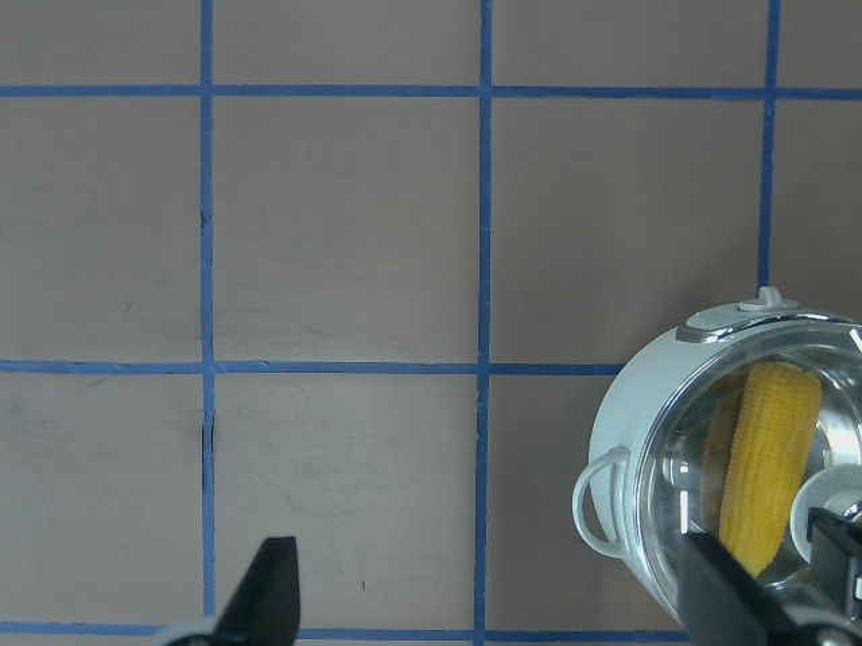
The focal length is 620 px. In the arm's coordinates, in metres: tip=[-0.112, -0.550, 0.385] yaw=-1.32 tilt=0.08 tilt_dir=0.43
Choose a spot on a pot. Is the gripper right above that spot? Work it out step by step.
Pot: at (651, 481)
Spot straight below the gripper: (455, 377)
Error right in the image ≈ 0.127 m
Error up in the image ≈ -0.054 m
Image right, in the arm's axes = (cos(yaw), sin(yaw)) = (cos(-1.32), sin(-1.32)) = (0.248, -0.969)
Image up, in the arm's axes = (-sin(yaw), cos(yaw)) = (0.969, 0.248)
Move = error right × image right + error up × image up = 0.127 × (0.248, -0.969) + (-0.054) × (0.969, 0.248) = (-0.021, -0.136) m
Target = tip + move = (-0.112, -0.550) + (-0.021, -0.136) = (-0.133, -0.686) m
Distance to move = √((-0.021)² + (-0.136)²) = 0.138 m
Lined up (within 0.02 m)? 0.138 ≥ 0.02, so no
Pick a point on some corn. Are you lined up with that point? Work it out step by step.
Corn: at (773, 436)
Spot straight below the gripper: (455, 377)
Error right in the image ≈ 0.228 m
Error up in the image ≈ -0.034 m
Image right, in the arm's axes = (cos(yaw), sin(yaw)) = (cos(-1.32), sin(-1.32)) = (0.248, -0.969)
Image up, in the arm's axes = (-sin(yaw), cos(yaw)) = (0.969, 0.248)
Move = error right × image right + error up × image up = 0.228 × (0.248, -0.969) + (-0.034) × (0.969, 0.248) = (0.024, -0.229) m
Target = tip + move = (-0.112, -0.550) + (0.024, -0.229) = (-0.088, -0.779) m
Distance to move = √(0.024² + (-0.229)²) = 0.230 m
Lined up (within 0.02 m)? 0.230 ≥ 0.02, so no
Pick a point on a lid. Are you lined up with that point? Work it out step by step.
Lid: at (690, 485)
Spot straight below the gripper: (455, 377)
Error right in the image ≈ 0.190 m
Error up in the image ≈ -0.085 m
Image right, in the arm's axes = (cos(yaw), sin(yaw)) = (cos(-1.32), sin(-1.32)) = (0.248, -0.969)
Image up, in the arm's axes = (-sin(yaw), cos(yaw)) = (0.969, 0.248)
Move = error right × image right + error up × image up = 0.190 × (0.248, -0.969) + (-0.085) × (0.969, 0.248) = (-0.035, -0.205) m
Target = tip + move = (-0.112, -0.550) + (-0.035, -0.205) = (-0.147, -0.755) m
Distance to move = √((-0.035)² + (-0.205)²) = 0.208 m
Lined up (within 0.02 m)? 0.208 ≥ 0.02, so no
